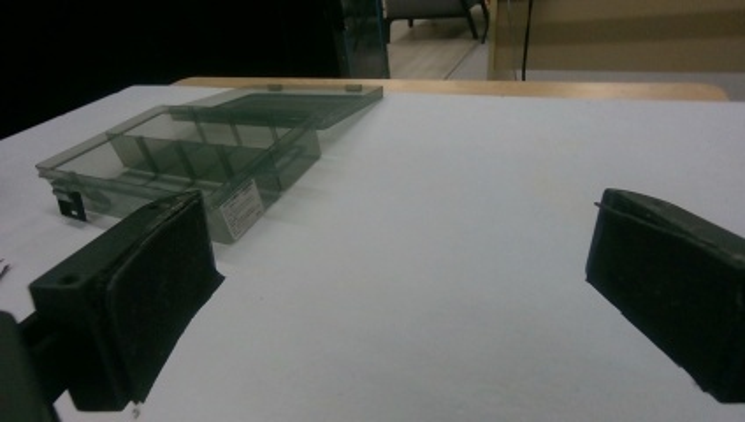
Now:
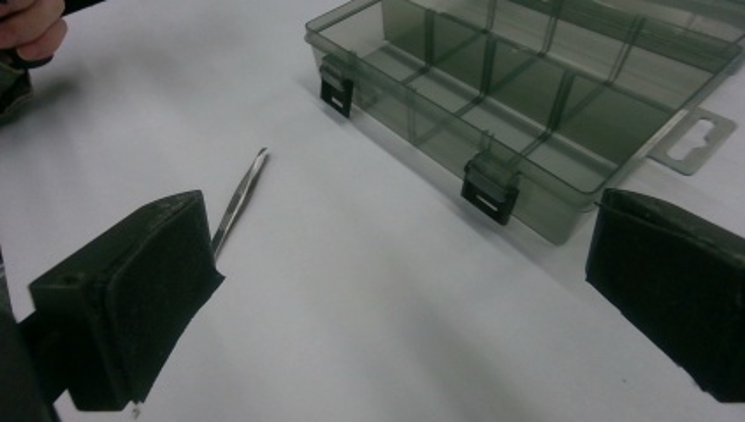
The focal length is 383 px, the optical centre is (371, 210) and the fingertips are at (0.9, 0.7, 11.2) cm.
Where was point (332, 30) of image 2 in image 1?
[68, 166]
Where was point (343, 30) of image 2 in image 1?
[79, 165]
